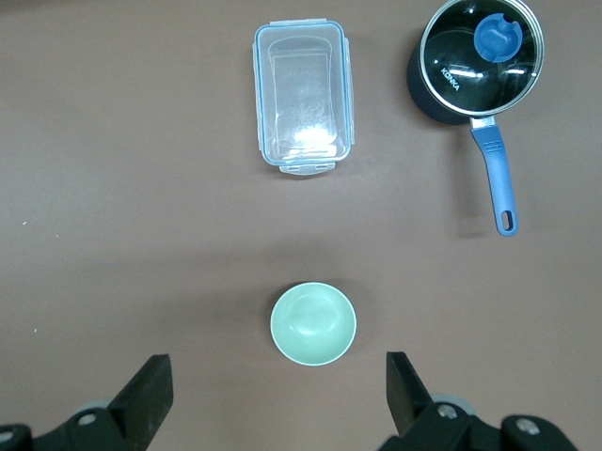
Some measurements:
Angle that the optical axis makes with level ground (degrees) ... 85
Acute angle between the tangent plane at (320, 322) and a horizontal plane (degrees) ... 4
